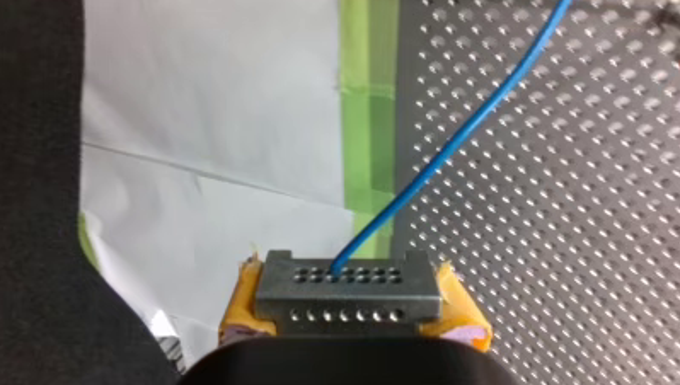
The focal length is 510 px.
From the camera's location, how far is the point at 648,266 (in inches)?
16.75

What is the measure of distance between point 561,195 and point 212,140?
0.34 metres

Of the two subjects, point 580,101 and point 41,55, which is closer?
point 580,101

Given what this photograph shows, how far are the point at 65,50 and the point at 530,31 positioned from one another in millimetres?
459

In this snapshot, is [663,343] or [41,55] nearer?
[663,343]

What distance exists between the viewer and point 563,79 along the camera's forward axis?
39.0 centimetres

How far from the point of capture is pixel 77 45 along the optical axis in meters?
0.55

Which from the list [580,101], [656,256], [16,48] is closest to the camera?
[580,101]

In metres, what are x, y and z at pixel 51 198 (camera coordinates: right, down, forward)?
(-0.348, 0.007, 0.624)

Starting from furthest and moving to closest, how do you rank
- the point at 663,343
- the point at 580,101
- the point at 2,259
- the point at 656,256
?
the point at 2,259 → the point at 663,343 → the point at 656,256 → the point at 580,101

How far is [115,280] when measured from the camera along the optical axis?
28.10 inches

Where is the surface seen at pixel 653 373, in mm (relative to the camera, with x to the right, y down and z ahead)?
(286, 166, 464)

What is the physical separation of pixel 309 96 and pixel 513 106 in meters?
0.18

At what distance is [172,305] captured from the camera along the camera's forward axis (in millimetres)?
711

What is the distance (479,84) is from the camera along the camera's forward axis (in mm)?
414

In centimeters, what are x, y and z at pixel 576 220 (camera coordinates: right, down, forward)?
(19.8, 2.4, 43.1)

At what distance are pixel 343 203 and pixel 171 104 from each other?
0.21 meters

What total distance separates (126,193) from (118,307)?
0.617 ft

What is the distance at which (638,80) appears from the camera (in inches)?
14.69

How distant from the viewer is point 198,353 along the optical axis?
745 millimetres

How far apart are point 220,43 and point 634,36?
343mm

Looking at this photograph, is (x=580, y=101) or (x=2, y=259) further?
(x=2, y=259)

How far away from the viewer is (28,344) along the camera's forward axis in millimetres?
597
